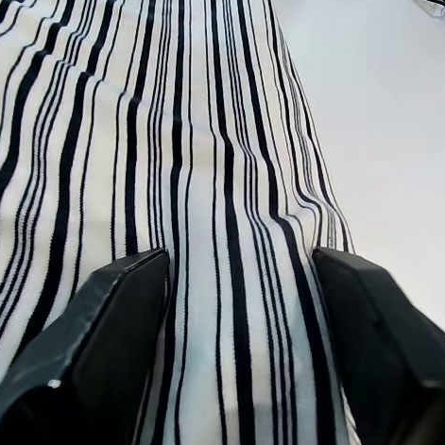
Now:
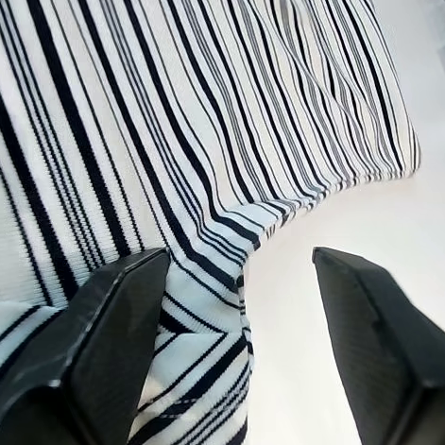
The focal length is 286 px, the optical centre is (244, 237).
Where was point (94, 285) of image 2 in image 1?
on the gripper
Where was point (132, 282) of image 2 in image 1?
on the gripper
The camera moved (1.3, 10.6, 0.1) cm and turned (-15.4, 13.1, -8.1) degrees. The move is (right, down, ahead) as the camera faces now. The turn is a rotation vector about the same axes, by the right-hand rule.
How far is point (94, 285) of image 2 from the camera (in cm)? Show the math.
In image 1: it moves with the camera, so can't triangulate
Depth by eye ≈ 7.1 cm
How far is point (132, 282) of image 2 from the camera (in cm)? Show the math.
In image 1: it moves with the camera, so can't triangulate
Depth by eye ≈ 7.6 cm
